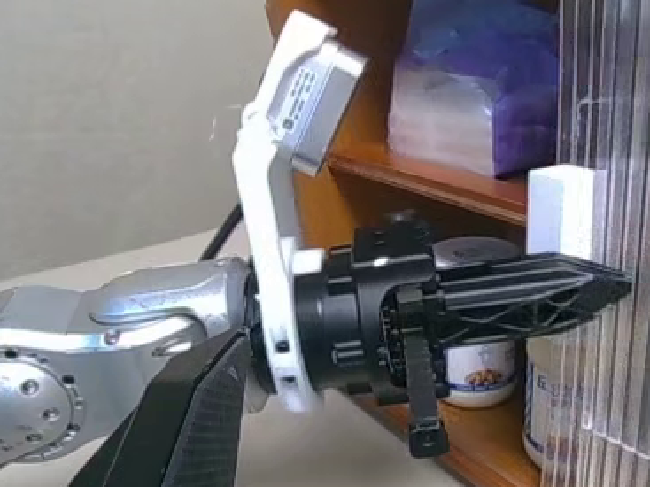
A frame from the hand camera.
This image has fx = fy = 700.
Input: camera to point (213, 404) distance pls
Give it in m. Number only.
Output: 0.092
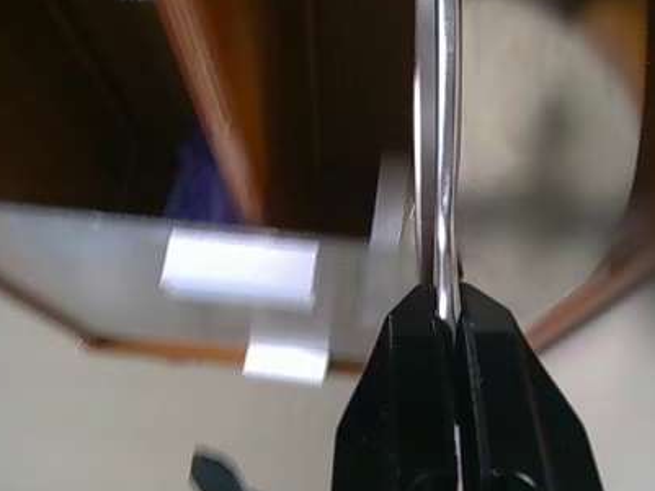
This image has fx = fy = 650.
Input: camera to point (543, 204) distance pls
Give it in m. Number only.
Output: 0.127
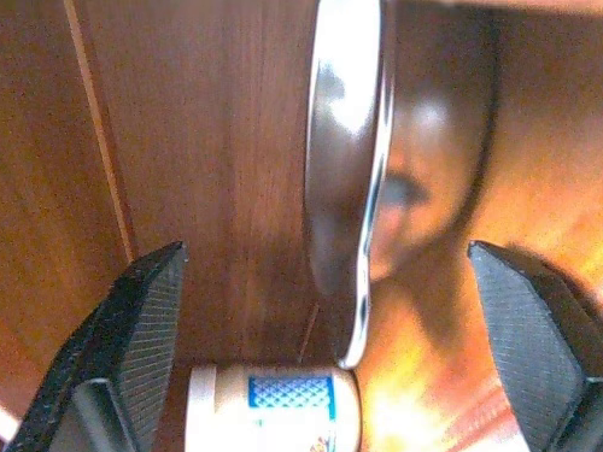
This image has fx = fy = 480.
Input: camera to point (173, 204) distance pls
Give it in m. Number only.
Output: 0.273
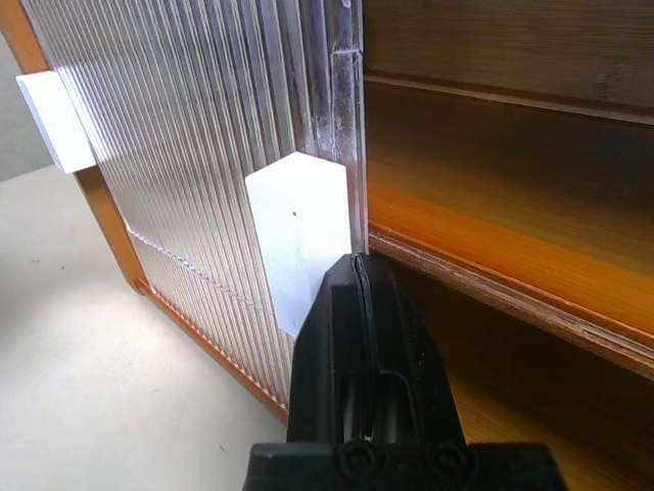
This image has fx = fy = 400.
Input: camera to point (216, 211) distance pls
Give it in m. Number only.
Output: 0.163
